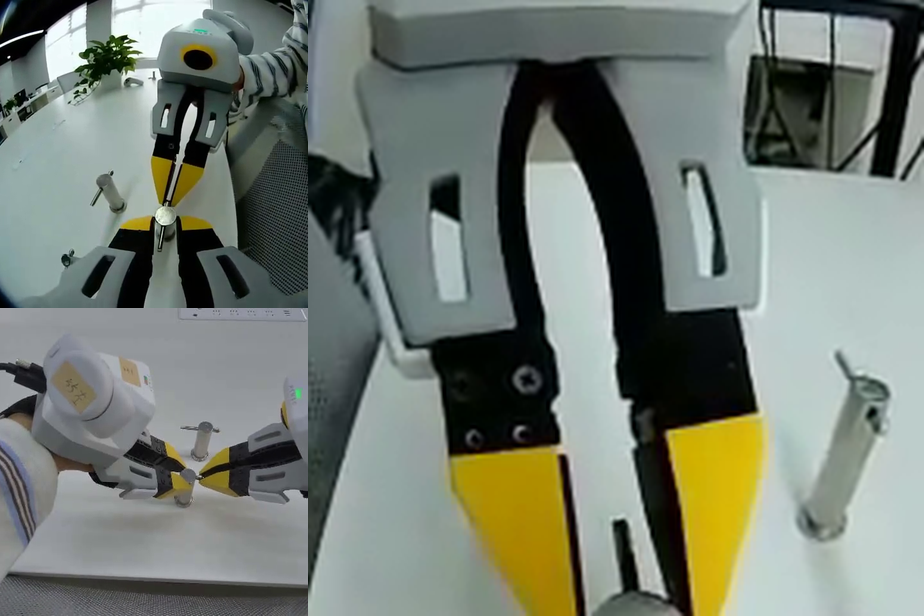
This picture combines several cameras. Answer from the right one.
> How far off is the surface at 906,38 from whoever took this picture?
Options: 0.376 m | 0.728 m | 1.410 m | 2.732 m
0.728 m
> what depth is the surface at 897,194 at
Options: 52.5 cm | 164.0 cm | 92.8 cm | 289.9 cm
52.5 cm
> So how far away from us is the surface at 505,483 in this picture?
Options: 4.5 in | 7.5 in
4.5 in
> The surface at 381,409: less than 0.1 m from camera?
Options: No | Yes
No
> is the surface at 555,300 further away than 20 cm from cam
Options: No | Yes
Yes
